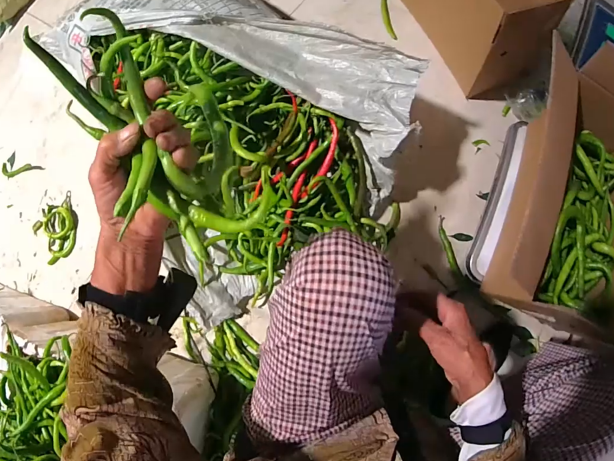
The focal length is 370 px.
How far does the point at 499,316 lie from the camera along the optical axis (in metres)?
0.71

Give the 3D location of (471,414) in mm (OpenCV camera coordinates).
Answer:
(190, 192, 333)

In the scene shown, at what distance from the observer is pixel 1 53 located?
1034mm

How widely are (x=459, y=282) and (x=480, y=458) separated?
17.66 inches

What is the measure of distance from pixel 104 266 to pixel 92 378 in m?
0.11

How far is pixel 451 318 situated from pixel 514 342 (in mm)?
467

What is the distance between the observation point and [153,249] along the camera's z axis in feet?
1.02

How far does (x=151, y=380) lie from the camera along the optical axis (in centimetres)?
31.9

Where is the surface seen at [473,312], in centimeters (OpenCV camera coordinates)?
(36.8, 17.0, 71.8)

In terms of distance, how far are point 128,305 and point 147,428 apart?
0.394ft

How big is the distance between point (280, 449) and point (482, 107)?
30.56 inches

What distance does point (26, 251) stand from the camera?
2.845 ft

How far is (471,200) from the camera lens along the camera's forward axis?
732mm

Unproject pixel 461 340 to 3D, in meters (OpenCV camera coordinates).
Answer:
(0.170, 0.113, 0.352)

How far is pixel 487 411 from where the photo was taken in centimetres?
32.1

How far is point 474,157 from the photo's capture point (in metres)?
0.73

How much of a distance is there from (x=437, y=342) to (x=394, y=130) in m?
0.31

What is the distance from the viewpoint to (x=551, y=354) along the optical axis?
50.2 cm
